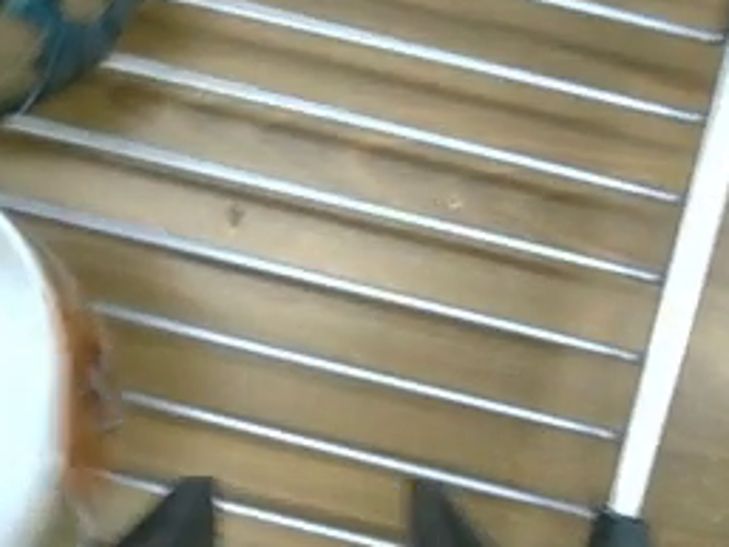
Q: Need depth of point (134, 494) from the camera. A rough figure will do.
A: 36 centimeters.
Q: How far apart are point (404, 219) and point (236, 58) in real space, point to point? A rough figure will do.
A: 8 centimeters.
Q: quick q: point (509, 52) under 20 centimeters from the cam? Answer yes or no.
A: No.
